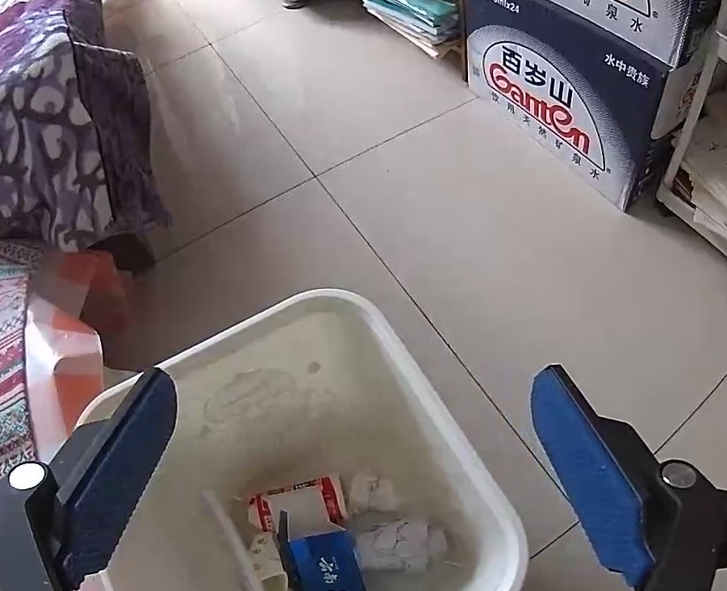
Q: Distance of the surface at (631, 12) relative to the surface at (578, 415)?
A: That's roughly 54.7 centimeters.
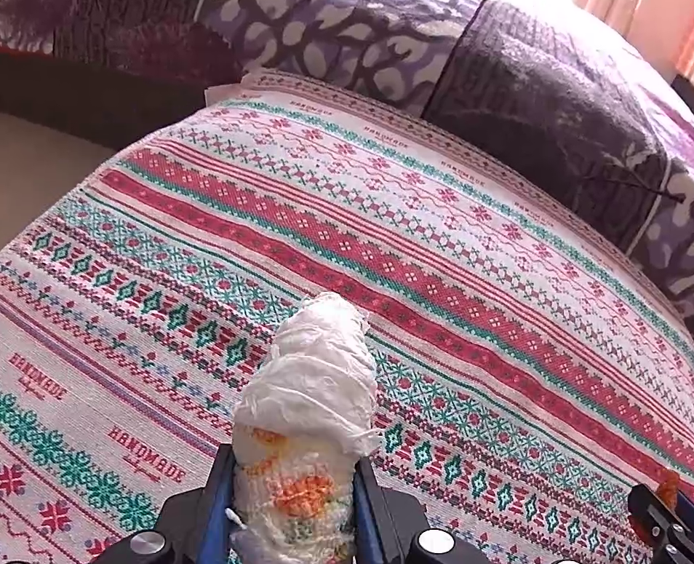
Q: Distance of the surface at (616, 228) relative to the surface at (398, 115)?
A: That's roughly 25.4 centimeters.
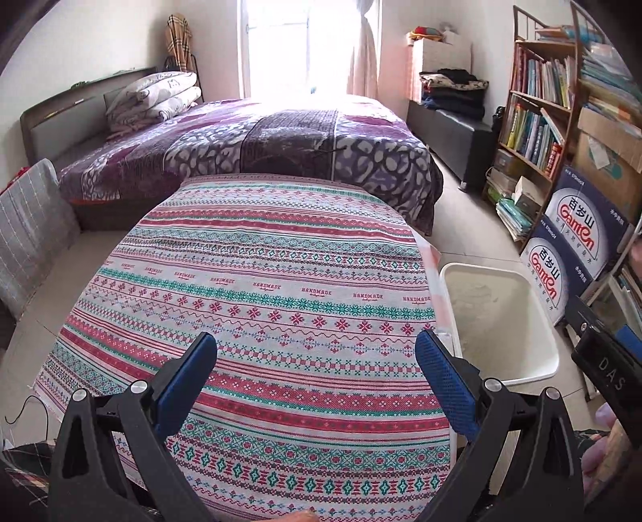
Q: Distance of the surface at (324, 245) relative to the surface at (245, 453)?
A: That's roughly 32.4 centimeters.
